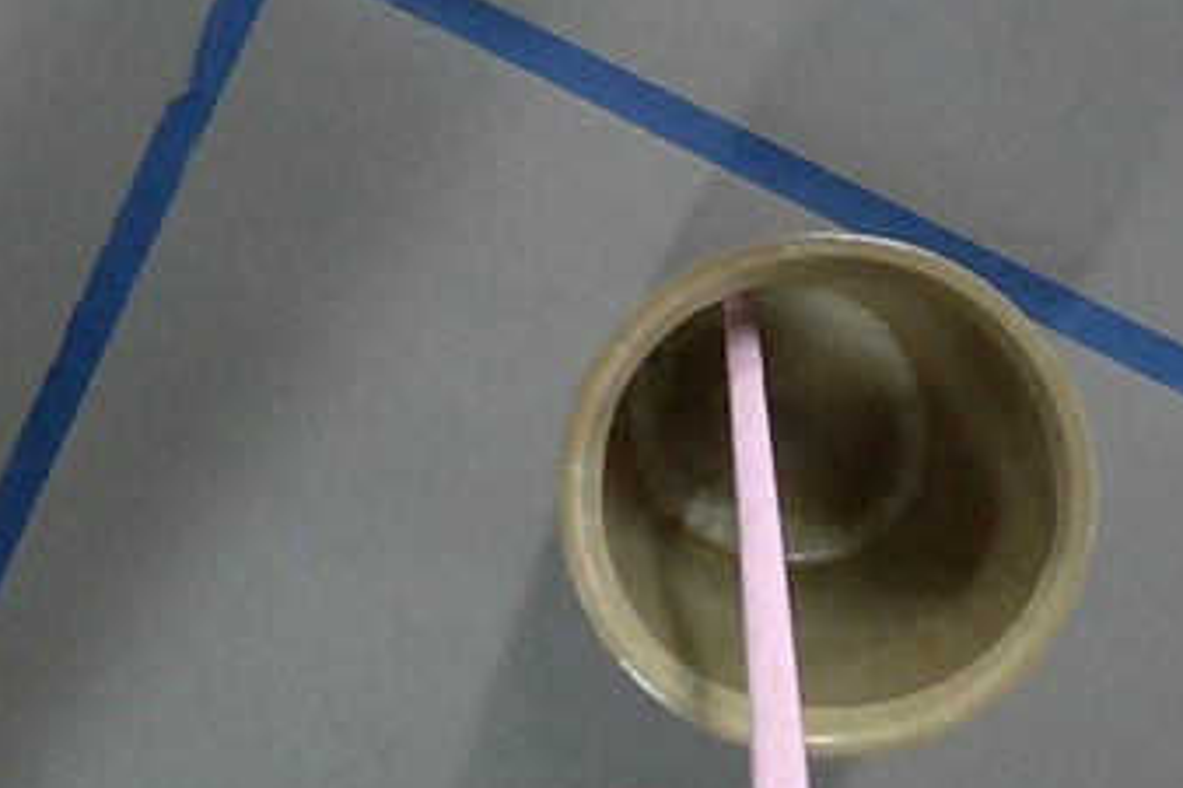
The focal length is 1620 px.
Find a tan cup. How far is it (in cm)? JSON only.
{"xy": [932, 450], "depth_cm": 34.3}
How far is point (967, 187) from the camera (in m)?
0.371
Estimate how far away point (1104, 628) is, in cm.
38.2
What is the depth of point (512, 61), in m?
0.367
